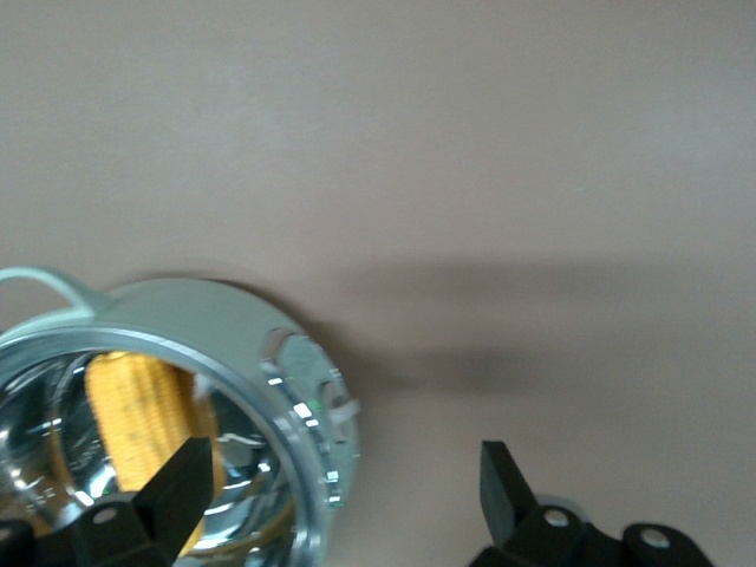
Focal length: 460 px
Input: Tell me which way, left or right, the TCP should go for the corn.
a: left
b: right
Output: a
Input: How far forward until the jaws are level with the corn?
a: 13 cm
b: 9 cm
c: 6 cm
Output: a
